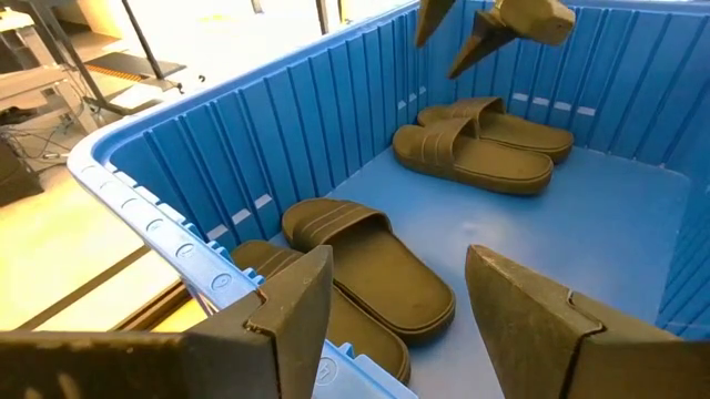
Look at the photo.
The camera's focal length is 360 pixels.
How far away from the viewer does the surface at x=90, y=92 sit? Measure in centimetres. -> 288.6
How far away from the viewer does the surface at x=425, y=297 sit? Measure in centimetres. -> 34.6
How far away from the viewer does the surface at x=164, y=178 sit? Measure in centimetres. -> 32.0
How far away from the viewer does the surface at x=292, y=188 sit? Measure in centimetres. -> 45.5
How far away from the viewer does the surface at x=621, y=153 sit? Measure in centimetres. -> 51.4
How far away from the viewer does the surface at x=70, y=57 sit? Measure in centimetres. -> 268.9
